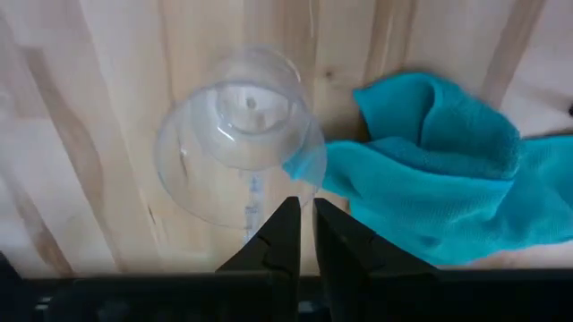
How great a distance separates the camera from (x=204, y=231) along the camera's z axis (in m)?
0.262

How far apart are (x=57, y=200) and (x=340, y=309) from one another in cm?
25.7

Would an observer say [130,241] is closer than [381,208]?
No

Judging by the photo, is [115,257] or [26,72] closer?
[26,72]

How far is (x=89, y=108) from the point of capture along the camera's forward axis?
0.640 ft

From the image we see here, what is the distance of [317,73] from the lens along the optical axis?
188mm

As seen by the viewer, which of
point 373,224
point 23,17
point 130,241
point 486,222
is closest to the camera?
point 23,17

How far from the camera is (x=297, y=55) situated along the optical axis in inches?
7.13

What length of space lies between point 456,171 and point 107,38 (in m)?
0.225

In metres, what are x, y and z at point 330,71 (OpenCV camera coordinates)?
(0.030, -0.057, 0.187)

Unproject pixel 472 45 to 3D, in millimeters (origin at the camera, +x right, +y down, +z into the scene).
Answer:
(117, -72, 180)

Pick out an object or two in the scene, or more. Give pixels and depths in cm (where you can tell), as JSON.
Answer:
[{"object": "teal cloth", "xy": [448, 170], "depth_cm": 17.8}, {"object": "clear cup", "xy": [240, 134]}]

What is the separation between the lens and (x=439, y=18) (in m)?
0.171

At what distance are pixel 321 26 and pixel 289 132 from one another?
7.0 cm

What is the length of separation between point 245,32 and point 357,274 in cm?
15.3

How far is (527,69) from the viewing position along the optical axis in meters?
0.189

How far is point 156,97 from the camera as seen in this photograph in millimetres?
192

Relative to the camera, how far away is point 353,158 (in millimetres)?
194
